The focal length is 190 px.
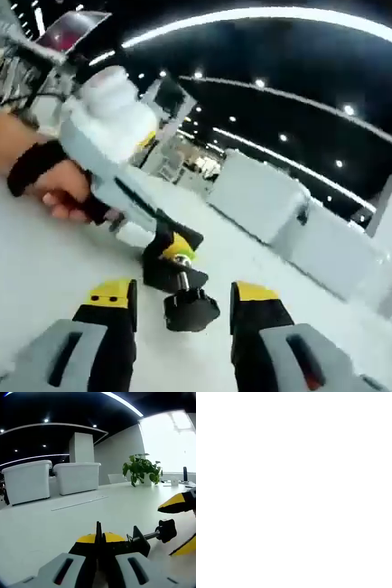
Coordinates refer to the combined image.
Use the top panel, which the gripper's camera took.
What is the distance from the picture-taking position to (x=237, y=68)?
9.449 feet

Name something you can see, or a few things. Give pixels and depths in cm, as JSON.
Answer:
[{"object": "fixture", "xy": [191, 312], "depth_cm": 10.3}]

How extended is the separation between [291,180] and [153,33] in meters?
3.595

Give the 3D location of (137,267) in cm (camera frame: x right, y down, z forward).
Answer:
(-5.6, 7.1, 17.1)

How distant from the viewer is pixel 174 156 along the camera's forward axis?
10.593 ft

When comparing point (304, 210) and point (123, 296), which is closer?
point (123, 296)

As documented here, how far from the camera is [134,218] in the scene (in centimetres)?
14.6

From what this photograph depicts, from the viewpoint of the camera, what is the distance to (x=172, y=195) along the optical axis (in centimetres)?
60.2

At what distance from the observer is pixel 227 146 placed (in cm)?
471.9

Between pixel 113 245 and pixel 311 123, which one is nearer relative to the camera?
pixel 113 245

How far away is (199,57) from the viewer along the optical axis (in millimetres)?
3034

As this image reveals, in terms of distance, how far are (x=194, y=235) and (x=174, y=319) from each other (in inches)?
4.09

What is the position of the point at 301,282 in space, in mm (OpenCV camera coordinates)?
(311, 254, 456)

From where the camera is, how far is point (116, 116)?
0.389 feet

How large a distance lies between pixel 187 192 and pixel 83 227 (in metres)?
0.689

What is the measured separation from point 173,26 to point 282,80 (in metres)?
1.996

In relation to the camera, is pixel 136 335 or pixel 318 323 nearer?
pixel 136 335

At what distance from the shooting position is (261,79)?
272.9 centimetres
